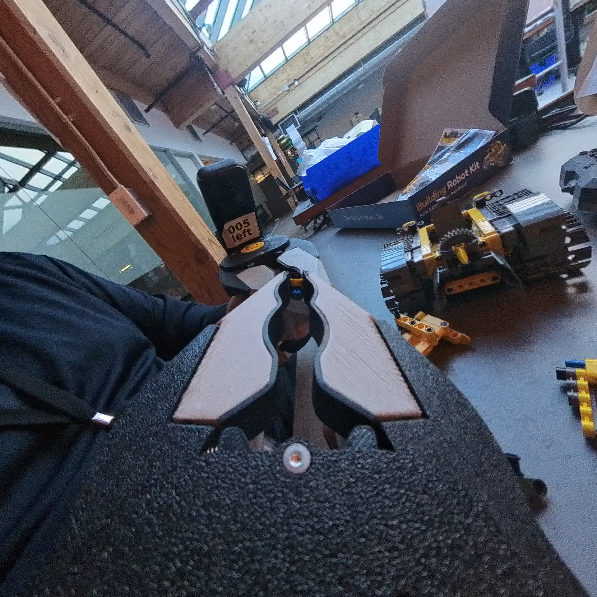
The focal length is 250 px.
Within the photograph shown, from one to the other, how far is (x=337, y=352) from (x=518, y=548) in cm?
5.3

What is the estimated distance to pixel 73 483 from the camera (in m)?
0.20

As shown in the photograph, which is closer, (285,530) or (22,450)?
(285,530)

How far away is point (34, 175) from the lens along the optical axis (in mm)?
2682

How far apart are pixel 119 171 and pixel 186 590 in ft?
3.63

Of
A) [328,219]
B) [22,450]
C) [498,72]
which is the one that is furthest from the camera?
[328,219]

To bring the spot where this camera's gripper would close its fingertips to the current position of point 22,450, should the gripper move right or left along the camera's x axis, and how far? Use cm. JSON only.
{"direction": "left", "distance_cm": 21.6}

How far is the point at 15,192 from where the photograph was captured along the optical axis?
96.91 inches

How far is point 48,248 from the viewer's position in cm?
244.7

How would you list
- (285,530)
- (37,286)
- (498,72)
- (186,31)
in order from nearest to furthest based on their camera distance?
(285,530), (37,286), (498,72), (186,31)

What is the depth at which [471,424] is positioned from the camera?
6.2cm

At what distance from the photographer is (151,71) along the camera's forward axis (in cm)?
387.4

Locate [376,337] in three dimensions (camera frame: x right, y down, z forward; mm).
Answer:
(28, 14, 89)

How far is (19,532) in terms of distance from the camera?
0.557 feet

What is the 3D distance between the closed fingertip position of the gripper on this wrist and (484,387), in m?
0.15

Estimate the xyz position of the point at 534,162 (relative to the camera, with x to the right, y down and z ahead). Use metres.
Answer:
(0.381, -0.220, 0.404)

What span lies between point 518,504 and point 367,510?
0.102 feet

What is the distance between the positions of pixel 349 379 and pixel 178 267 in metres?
1.06

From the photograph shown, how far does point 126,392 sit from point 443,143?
0.72 metres

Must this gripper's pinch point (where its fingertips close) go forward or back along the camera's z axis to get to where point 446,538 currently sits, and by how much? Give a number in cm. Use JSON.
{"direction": "back", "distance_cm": 11.1}

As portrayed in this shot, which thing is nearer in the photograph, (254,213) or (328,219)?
(254,213)

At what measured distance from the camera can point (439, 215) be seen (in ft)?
0.79

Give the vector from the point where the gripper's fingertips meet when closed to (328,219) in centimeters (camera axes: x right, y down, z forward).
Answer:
(10.5, -26.2, 72.5)

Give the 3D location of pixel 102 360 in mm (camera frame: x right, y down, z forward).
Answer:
(-222, 70, 284)

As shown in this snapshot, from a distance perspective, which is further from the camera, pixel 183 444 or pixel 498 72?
pixel 498 72

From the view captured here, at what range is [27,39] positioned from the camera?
2.321 feet

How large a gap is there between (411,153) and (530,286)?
22.16 inches
